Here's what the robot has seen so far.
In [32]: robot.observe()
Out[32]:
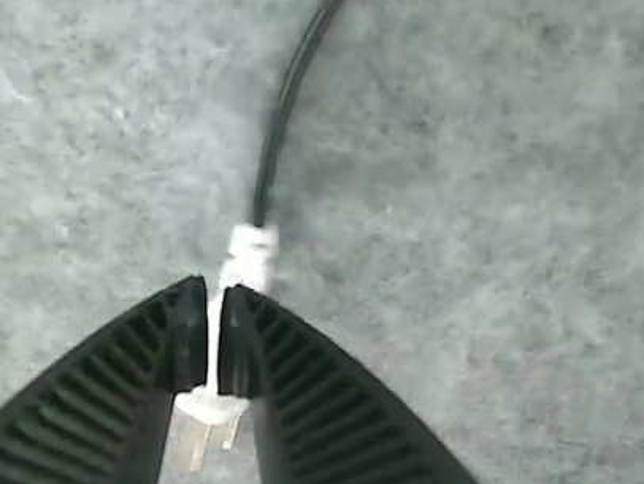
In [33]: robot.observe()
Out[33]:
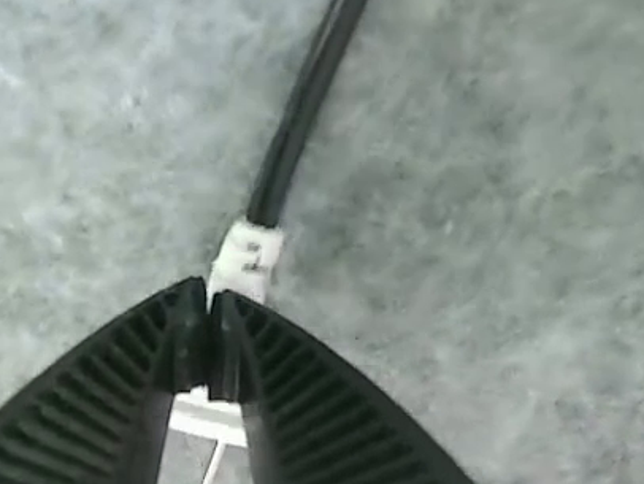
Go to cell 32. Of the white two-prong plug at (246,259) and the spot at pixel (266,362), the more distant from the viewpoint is the white two-prong plug at (246,259).
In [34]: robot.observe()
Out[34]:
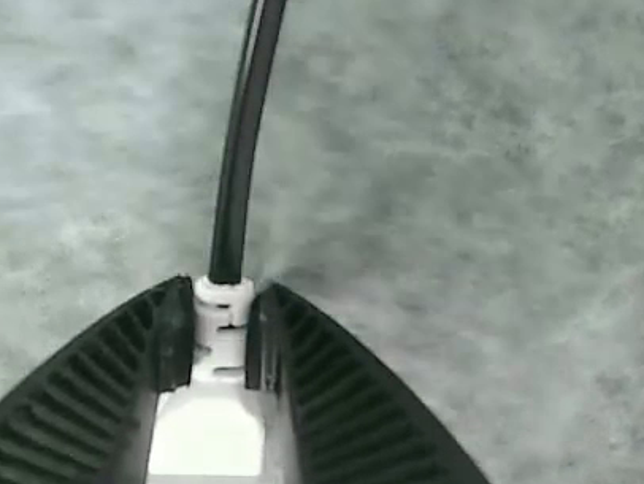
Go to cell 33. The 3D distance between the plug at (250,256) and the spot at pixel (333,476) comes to 52 millimetres.
